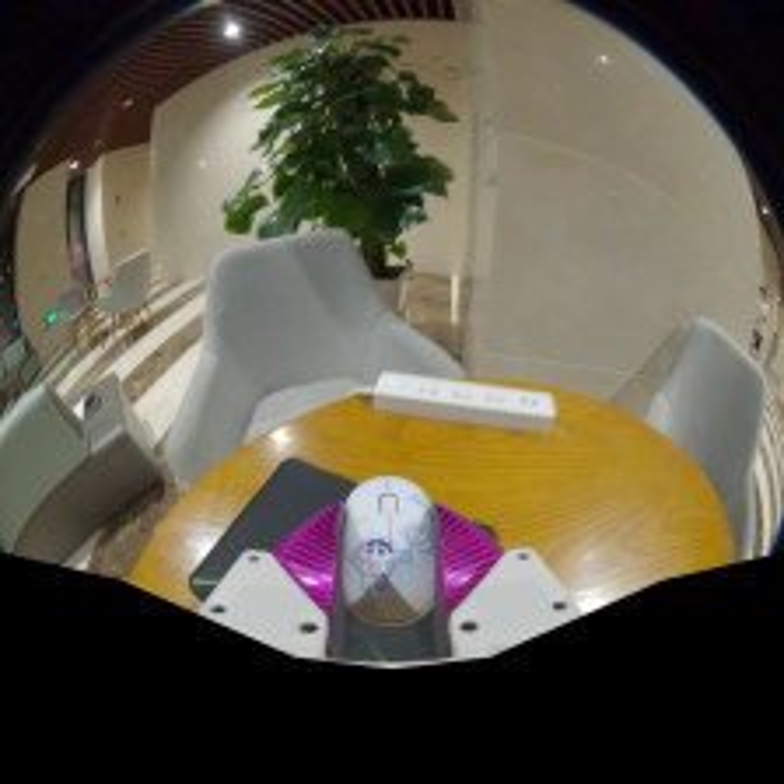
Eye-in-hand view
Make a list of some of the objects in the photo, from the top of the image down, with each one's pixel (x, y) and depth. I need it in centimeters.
white chair: [292, 323], 89.5 cm
white power strip: [397, 393], 38.5 cm
black mouse pad: [295, 491], 29.9 cm

